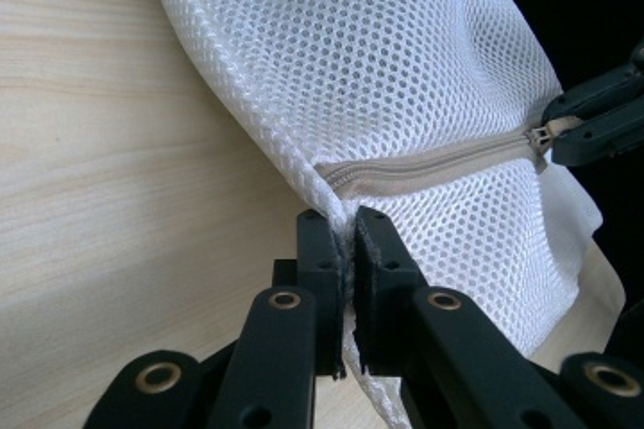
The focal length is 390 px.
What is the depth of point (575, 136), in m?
0.164
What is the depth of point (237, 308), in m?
0.155
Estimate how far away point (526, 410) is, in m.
0.046
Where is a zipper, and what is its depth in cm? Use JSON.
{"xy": [399, 174], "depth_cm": 14.6}
